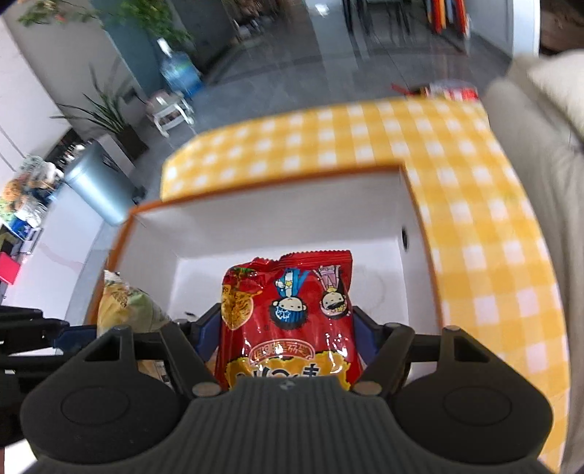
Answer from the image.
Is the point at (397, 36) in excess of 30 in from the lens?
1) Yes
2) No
1

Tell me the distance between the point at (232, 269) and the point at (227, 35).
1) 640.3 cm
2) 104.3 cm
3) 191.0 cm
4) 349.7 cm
4

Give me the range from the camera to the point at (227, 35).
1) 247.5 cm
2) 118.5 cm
1

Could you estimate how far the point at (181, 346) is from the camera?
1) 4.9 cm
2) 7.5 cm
2

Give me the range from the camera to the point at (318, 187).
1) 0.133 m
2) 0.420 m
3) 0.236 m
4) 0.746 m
3

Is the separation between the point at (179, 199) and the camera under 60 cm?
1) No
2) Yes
2

